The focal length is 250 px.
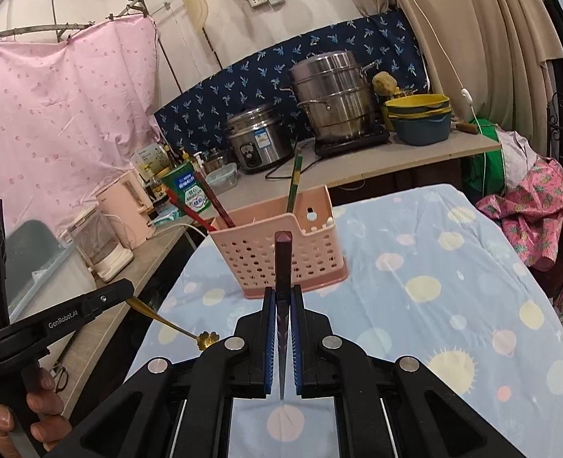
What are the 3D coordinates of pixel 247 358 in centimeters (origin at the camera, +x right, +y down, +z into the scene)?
(-1.1, 4.2, 7.4)

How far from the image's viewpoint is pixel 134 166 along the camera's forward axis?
1114 millimetres

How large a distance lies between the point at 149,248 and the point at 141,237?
0.111 metres

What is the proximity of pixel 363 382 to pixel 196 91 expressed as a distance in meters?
1.393

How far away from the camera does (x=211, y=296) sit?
0.461 meters

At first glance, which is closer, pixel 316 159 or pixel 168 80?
pixel 316 159

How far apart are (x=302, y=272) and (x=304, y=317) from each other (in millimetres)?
296

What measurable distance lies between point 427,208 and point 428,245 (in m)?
0.123

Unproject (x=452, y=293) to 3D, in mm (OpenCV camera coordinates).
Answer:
(237, 88, 278)

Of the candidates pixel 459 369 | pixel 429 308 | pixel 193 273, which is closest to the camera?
pixel 459 369

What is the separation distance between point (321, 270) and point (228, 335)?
18.3 cm

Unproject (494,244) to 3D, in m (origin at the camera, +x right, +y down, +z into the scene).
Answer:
(0.356, 0.025, 0.302)

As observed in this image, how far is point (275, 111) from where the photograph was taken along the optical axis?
0.960 meters

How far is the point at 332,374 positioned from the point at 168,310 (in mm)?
491

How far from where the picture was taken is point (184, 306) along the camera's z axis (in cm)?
46.2

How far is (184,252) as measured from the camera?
883 mm

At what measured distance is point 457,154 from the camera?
570 millimetres

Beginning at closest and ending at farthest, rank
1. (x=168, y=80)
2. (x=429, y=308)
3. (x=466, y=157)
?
(x=429, y=308) → (x=466, y=157) → (x=168, y=80)

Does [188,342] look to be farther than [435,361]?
Yes

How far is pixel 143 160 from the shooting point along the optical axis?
1127 mm

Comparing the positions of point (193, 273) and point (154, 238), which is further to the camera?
point (154, 238)

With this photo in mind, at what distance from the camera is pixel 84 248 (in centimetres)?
70.2

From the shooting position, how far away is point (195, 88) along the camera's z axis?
3.644 feet
